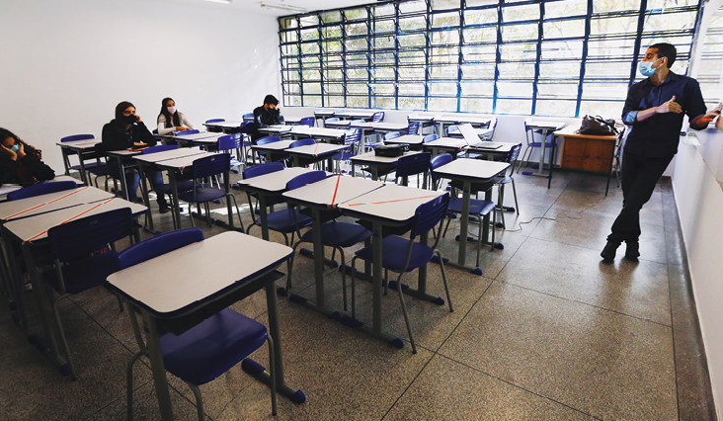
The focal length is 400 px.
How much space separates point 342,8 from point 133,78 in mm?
5005

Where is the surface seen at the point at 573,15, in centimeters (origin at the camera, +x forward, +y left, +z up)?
(712, -367, 339)

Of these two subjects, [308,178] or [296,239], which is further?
[296,239]

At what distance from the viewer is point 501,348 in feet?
7.96

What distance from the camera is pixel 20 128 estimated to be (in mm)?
6846

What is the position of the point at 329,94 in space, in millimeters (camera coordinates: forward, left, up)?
(10655, 866, 3084)

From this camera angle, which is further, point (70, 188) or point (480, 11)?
point (480, 11)

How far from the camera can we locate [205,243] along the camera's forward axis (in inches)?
77.0

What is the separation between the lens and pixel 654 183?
332 centimetres

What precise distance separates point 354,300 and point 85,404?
154 cm

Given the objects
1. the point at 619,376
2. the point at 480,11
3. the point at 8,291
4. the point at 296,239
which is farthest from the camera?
the point at 480,11

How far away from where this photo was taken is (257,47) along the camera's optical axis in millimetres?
10651

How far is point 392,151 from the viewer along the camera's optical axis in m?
4.33

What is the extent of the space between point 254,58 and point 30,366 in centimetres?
976

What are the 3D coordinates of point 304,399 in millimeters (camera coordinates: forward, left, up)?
(2017, 288, -951)

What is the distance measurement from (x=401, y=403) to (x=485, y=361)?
0.60 meters

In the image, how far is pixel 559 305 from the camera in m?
2.88

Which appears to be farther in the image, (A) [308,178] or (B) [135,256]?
(A) [308,178]

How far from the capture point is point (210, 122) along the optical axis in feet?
25.5

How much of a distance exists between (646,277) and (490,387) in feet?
6.68

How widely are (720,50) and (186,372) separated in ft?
14.0

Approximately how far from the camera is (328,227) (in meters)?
3.02

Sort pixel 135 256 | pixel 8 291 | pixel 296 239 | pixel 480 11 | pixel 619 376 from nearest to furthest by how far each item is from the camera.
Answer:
pixel 135 256 < pixel 619 376 < pixel 8 291 < pixel 296 239 < pixel 480 11
